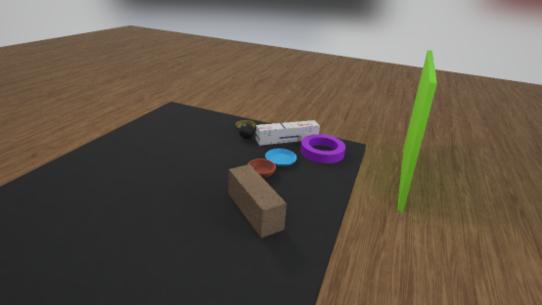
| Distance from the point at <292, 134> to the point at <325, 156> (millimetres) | 127 |
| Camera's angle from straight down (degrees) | 61 |
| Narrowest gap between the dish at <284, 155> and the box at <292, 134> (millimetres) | 47 |
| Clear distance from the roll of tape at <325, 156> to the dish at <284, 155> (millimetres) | 28 |
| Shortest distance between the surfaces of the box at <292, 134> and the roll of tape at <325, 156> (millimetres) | 12 |
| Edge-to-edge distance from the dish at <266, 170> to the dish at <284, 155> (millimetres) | 8 |
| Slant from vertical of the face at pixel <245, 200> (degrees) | 0 |
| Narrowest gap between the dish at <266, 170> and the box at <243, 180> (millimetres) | 34 |
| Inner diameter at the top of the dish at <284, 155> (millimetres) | 71 |
